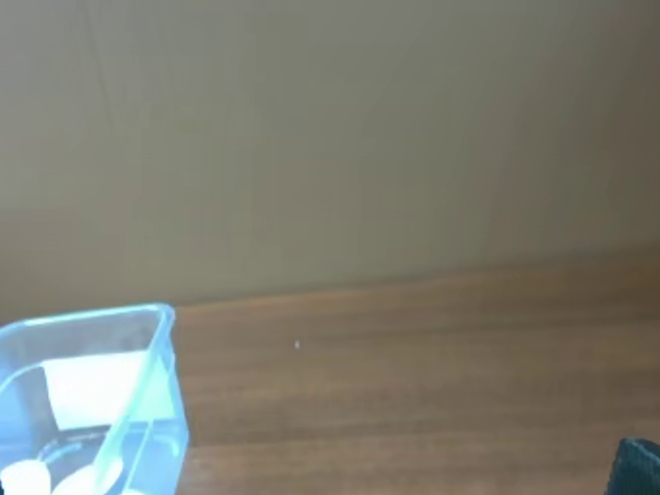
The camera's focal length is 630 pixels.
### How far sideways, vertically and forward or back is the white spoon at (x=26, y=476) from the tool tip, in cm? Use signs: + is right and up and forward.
(-18.4, -24.5, +23.5)

